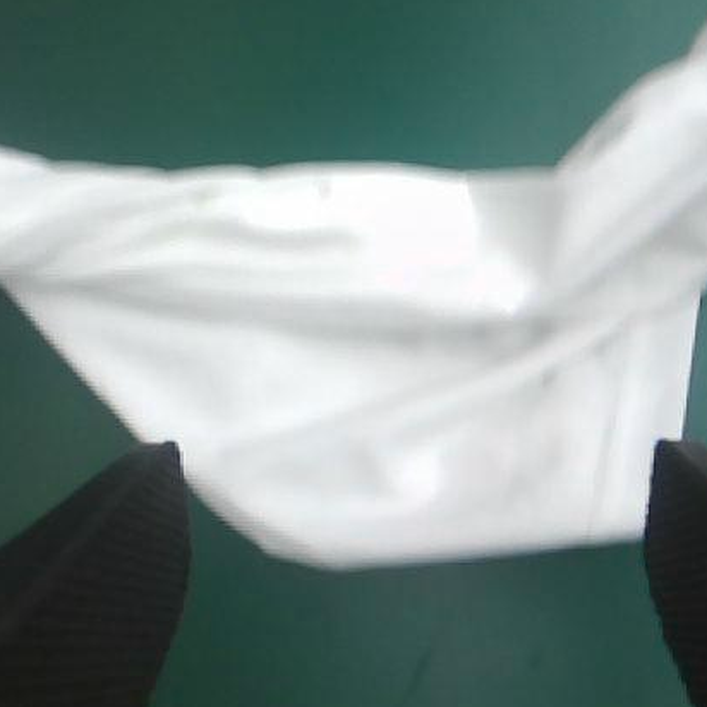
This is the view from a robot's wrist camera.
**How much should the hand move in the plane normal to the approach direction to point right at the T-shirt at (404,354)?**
It's 0.1 cm to the left and 6.0 cm down.

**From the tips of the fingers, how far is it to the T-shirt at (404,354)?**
Around 18.4 cm, I'd say.

